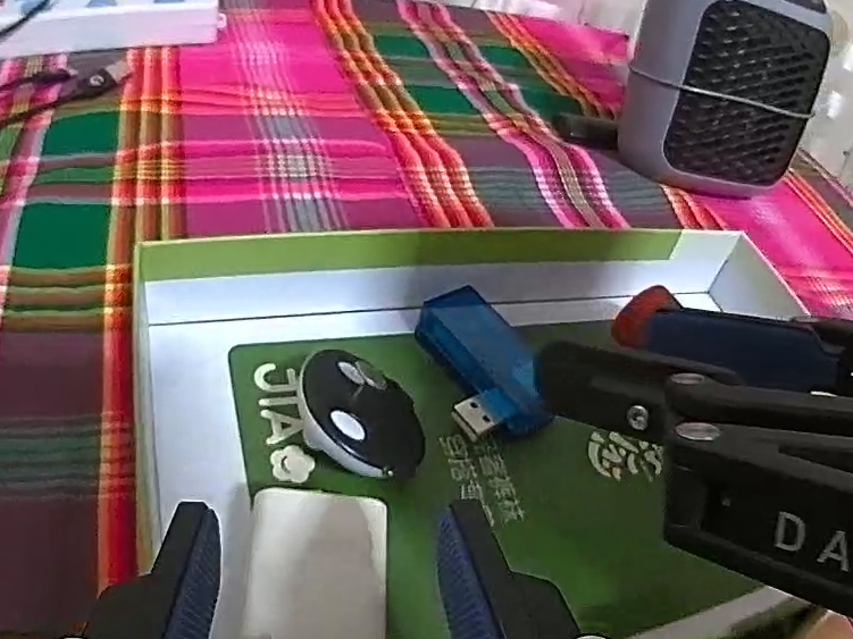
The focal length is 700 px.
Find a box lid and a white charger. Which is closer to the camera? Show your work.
Box lid: at (166, 296), depth ≈ 21.8 cm
White charger: at (316, 586), depth ≈ 15.0 cm
Comparison: 15.0 < 21.8
Closer: white charger
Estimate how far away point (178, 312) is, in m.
0.22
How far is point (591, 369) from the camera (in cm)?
14.5
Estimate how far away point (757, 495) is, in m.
0.08
